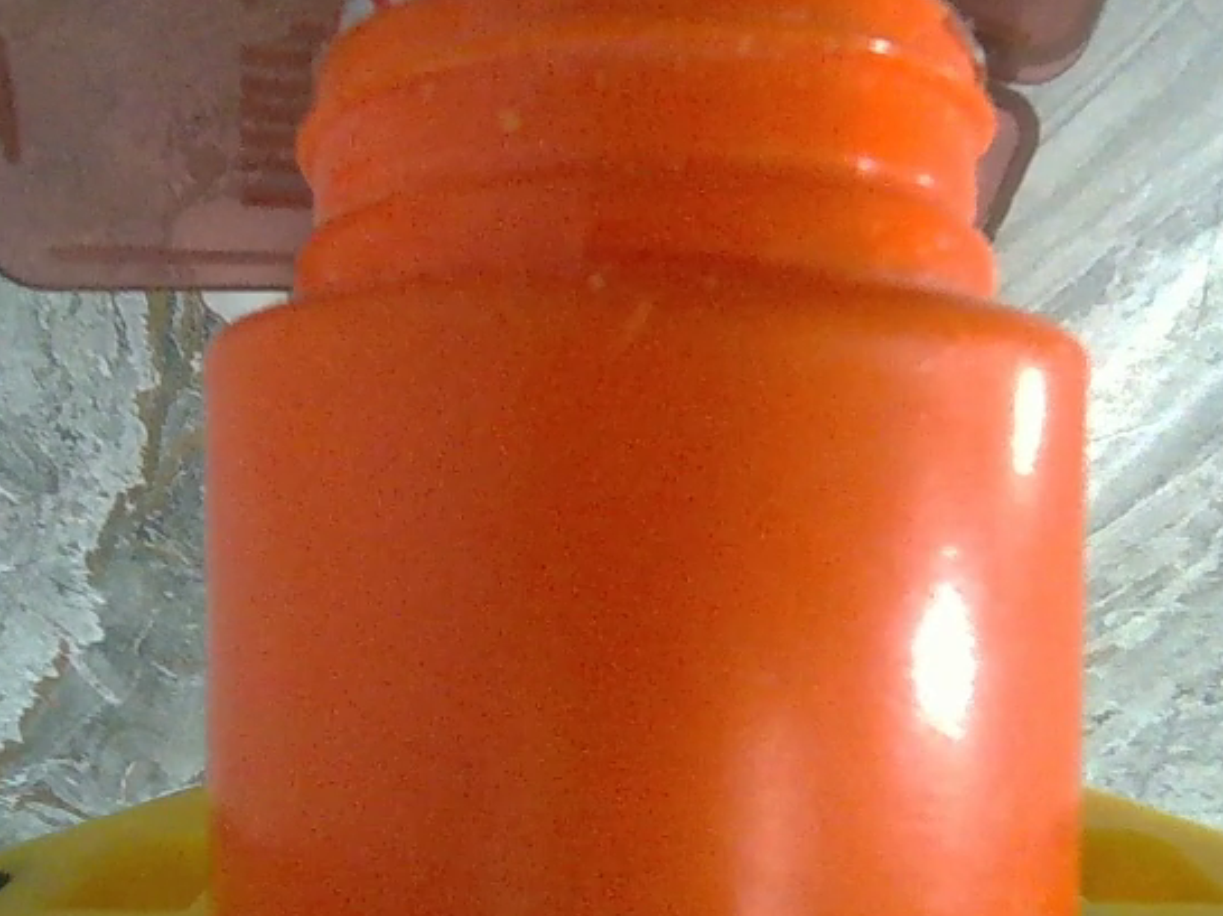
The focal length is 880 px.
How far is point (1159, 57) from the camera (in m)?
0.082
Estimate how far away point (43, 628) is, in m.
0.151
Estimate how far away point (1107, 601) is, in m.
0.112
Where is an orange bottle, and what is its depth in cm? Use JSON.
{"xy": [648, 478], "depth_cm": 4.6}
